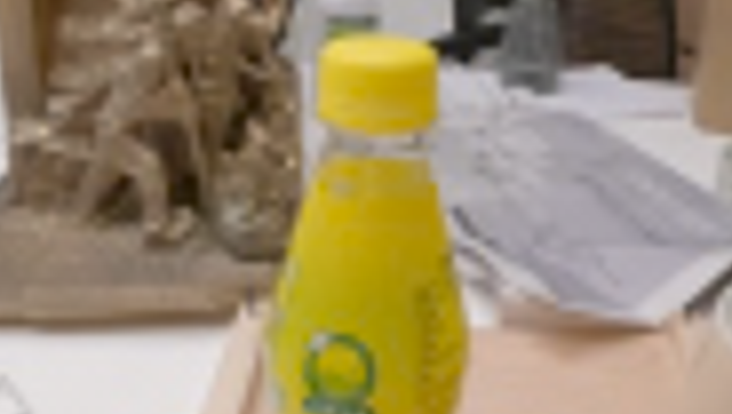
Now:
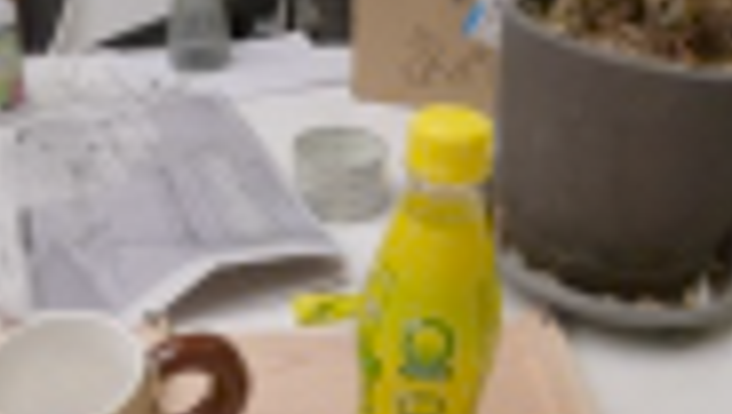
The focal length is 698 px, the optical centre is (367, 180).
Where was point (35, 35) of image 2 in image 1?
hidden
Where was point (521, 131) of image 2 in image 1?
out of view
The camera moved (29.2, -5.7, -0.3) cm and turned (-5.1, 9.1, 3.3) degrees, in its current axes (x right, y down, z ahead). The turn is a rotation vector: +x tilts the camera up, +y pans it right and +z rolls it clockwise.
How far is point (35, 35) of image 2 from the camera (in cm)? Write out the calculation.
In image 1: hidden, so can't triangulate
Depth by eye: about 237.2 cm
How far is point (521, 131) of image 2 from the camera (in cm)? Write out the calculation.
In image 1: out of view, so can't triangulate
Depth by eye: about 49.5 cm
